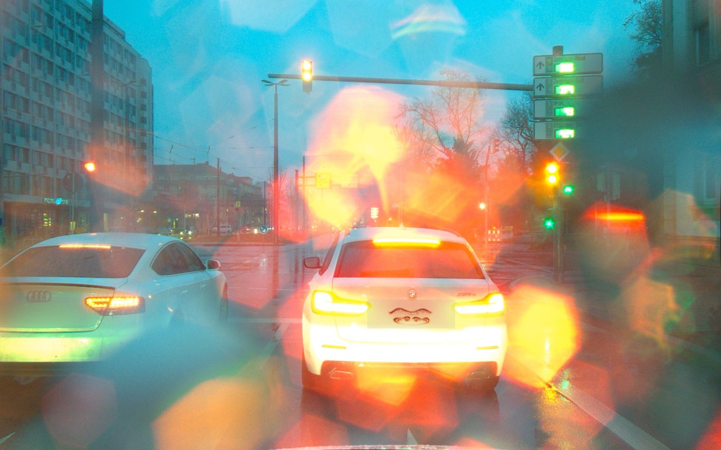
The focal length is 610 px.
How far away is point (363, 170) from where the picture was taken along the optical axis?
69325 mm

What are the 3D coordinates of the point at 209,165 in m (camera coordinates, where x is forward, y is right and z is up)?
(47.86, -12.40, 4.20)

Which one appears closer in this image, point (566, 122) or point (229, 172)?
point (566, 122)

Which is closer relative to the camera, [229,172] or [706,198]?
[706,198]

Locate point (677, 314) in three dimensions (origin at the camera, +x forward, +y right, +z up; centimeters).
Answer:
(970, 498, -143)

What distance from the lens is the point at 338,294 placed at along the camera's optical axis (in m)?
4.88

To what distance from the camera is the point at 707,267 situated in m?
16.5

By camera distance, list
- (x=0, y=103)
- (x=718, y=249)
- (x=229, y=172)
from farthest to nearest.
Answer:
(x=0, y=103), (x=229, y=172), (x=718, y=249)

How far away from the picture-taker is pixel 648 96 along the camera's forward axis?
51.3 feet

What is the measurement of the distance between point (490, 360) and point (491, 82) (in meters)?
12.9

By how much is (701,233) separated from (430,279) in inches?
586

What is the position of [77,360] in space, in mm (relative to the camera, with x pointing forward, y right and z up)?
(4896, -2335, -1069)

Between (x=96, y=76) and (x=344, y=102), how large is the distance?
169 feet

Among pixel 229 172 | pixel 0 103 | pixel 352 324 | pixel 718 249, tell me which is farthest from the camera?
pixel 0 103

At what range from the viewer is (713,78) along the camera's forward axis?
634 inches

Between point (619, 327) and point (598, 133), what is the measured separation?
26.7 ft

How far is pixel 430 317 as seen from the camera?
482 cm

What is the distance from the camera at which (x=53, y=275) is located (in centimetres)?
502

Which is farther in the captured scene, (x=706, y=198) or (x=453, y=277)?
(x=706, y=198)

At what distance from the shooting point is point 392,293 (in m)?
4.86

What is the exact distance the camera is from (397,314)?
4.83 m

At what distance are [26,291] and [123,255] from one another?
2.57 ft

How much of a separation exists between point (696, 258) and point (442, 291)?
1503 cm
